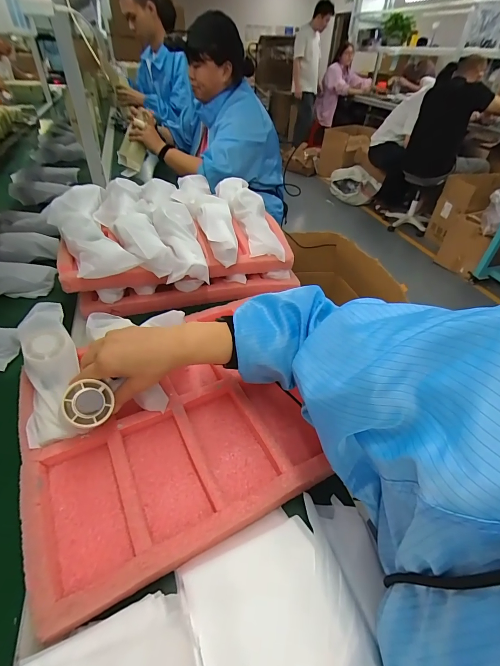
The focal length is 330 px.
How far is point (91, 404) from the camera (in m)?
0.352
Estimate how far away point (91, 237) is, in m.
0.560
